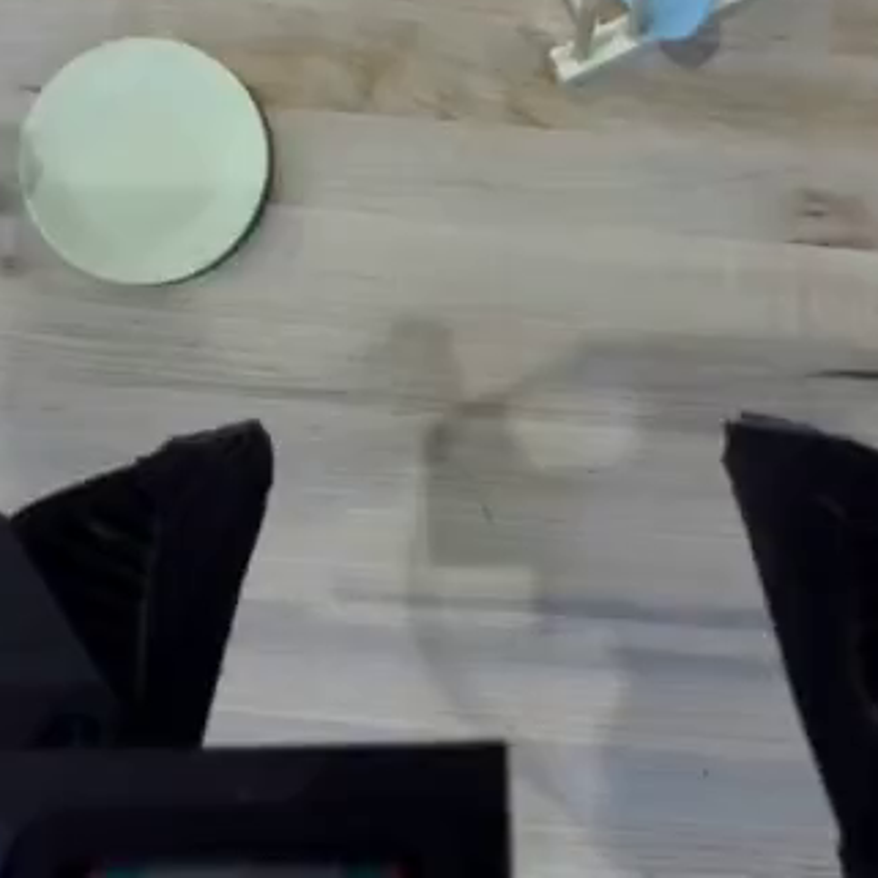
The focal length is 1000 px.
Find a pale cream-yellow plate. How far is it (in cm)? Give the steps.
Position in the image: (146, 149)
Edge pixels: (20, 161), (269, 161)
Size in the image = 269 - 20 = 249 px
Actual size: about 11.7 cm
Distance from the camera = focal length * actual size / size in the image = 1000 * 11.7 / 249 = 47.0 cm
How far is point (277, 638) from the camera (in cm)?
46.0
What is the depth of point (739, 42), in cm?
46.8
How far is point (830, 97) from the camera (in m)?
0.467
